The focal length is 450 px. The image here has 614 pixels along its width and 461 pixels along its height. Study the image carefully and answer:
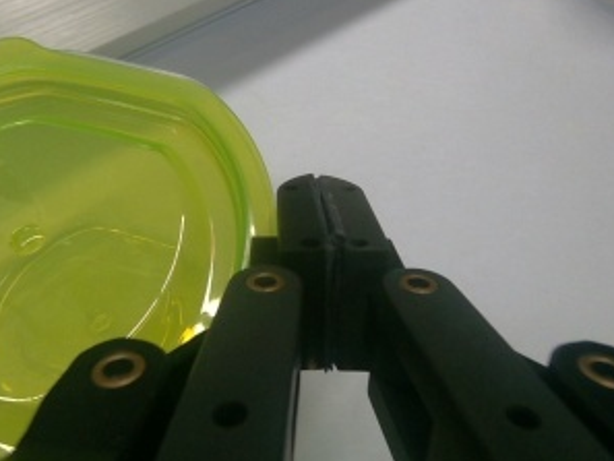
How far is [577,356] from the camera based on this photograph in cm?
6.4

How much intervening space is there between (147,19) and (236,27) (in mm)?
44

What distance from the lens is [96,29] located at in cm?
18.6

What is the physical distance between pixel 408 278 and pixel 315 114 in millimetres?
133

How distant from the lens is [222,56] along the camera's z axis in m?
0.21

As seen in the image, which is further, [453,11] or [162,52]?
[453,11]

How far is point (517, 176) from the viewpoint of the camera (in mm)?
196

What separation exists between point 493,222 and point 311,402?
4.02 inches

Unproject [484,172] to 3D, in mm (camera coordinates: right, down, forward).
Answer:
(76, -25, 195)

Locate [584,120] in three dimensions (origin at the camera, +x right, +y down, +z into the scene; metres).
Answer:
(0.132, -0.052, 0.218)

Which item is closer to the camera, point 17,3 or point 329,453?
point 329,453

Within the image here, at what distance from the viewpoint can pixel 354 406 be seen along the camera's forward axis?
0.463 ft

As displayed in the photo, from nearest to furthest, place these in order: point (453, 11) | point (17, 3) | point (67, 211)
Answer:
point (67, 211) → point (17, 3) → point (453, 11)

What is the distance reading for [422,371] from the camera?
62 mm

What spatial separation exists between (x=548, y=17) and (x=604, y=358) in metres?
0.25

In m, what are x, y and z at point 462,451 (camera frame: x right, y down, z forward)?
(0.018, 0.025, 0.052)

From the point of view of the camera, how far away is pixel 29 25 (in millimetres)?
182

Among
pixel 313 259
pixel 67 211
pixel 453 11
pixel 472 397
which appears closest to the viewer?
pixel 472 397

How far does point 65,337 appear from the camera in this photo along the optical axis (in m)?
0.13

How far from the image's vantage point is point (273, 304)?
0.237 ft

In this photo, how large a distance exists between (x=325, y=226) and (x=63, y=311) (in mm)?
89

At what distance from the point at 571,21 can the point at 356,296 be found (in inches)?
9.96

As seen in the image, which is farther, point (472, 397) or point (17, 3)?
point (17, 3)
